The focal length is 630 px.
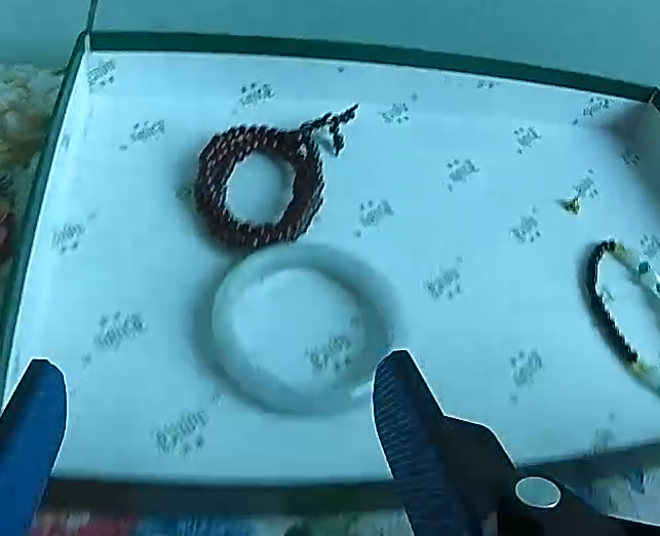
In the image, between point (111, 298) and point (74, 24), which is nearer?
point (111, 298)

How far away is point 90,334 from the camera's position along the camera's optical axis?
204 mm

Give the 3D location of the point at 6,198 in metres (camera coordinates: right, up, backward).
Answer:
(-0.133, 0.027, -0.234)

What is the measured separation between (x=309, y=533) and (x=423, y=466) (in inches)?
3.76

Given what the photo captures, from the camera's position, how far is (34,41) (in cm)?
32.7

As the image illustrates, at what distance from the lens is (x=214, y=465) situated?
0.185 m

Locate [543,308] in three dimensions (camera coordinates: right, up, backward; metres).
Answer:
(0.091, -0.018, -0.256)

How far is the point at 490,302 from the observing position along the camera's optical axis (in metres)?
0.252

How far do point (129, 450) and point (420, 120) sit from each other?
0.220 meters

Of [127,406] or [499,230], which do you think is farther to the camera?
[499,230]

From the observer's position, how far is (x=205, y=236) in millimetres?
243

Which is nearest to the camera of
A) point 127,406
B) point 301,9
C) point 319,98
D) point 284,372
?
point 127,406

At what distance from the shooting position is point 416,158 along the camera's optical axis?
0.983 ft

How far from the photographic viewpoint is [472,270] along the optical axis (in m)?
0.261

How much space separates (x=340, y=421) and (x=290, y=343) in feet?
0.110

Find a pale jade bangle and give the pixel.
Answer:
(302,328)

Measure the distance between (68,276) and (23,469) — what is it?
145 millimetres

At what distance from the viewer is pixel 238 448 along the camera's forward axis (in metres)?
0.190
